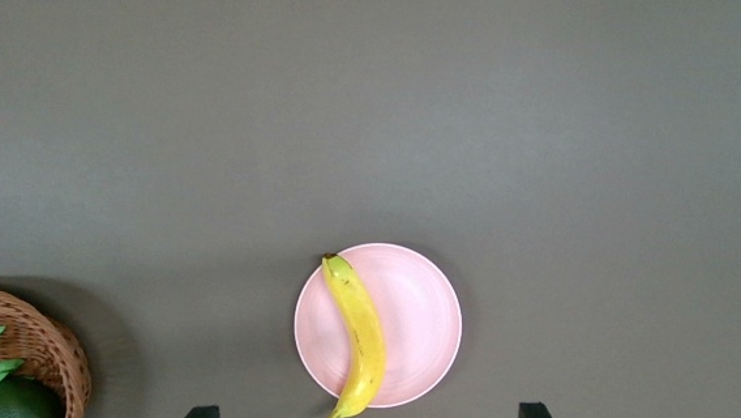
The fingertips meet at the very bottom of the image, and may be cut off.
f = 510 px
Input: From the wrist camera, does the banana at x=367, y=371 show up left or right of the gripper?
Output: left
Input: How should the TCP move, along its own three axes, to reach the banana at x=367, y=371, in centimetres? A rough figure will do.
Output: left 3; down 15; forward 41
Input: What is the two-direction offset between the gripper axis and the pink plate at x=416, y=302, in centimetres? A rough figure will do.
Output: right 3; down 8
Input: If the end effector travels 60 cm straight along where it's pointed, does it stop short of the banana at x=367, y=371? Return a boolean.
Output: false
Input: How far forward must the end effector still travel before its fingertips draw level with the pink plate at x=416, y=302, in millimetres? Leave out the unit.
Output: 440
